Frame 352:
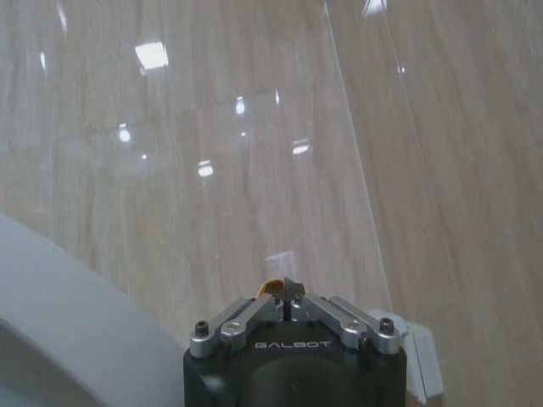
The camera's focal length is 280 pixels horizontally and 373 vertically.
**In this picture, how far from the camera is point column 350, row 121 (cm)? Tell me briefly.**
72.3 centimeters.

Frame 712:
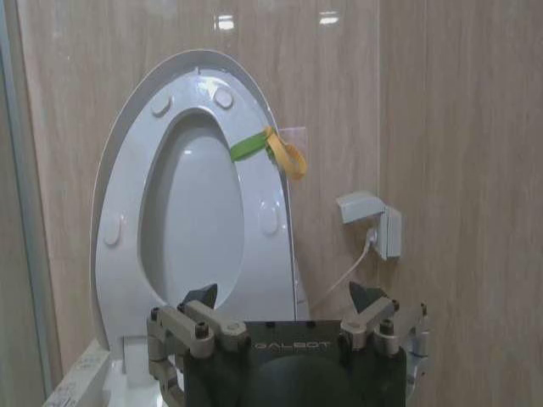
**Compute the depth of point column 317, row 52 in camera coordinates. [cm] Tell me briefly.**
I'd estimate 79.5 centimeters.

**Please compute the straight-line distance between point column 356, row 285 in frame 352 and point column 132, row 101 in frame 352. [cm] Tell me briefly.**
Roughly 68.0 centimeters.

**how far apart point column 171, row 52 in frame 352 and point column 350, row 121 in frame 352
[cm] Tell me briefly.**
I get 51.3 centimeters.

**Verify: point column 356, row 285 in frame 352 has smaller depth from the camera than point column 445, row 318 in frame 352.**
No

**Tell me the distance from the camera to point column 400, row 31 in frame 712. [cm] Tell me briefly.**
I'd say 74.0 centimeters.

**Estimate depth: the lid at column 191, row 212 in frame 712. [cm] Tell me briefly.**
Roughly 55.3 centimeters from the viewpoint.

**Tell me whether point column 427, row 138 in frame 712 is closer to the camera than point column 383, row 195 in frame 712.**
Yes

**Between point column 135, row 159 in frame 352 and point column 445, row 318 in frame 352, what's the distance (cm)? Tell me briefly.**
Roughly 75.6 centimeters.

